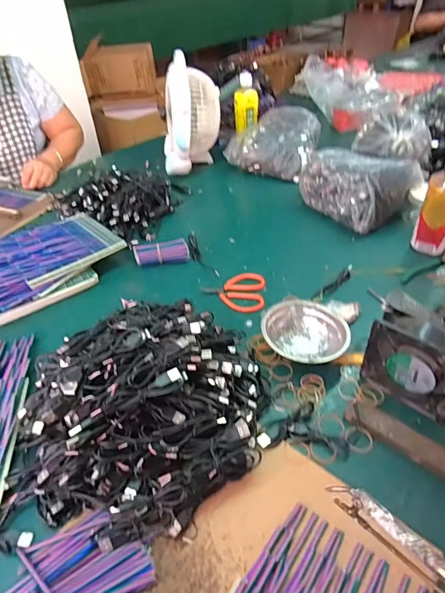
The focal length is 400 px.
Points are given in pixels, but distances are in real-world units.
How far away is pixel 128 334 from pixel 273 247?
0.434 meters

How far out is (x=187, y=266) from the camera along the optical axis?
791mm

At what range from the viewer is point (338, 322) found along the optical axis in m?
0.620

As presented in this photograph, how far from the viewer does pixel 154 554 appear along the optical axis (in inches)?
16.38

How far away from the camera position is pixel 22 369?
0.592 metres

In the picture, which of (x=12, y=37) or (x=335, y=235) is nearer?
(x=335, y=235)

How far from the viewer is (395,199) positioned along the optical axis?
2.748 feet

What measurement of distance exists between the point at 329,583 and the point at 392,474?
0.141 meters

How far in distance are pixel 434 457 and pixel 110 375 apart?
0.389 m

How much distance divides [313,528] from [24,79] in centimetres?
122.4

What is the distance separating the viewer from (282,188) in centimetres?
103.0

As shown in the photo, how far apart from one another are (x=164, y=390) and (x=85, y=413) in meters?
0.093

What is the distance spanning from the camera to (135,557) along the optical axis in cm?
40.8

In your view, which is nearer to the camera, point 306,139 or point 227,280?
point 227,280

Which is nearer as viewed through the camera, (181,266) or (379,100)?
(181,266)

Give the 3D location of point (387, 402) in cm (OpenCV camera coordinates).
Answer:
(22.3, 14.4, 54.7)

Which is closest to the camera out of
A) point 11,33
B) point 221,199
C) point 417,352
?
point 417,352

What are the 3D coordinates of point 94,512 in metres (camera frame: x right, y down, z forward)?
(-0.145, 0.244, 0.453)

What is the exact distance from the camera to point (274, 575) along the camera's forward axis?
39.7cm

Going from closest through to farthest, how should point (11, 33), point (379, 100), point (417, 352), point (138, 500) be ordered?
point (138, 500)
point (417, 352)
point (379, 100)
point (11, 33)

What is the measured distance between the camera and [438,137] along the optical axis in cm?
104.5

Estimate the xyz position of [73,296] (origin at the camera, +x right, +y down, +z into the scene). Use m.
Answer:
(-0.283, 0.000, 0.751)

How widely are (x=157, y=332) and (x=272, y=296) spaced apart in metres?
0.267
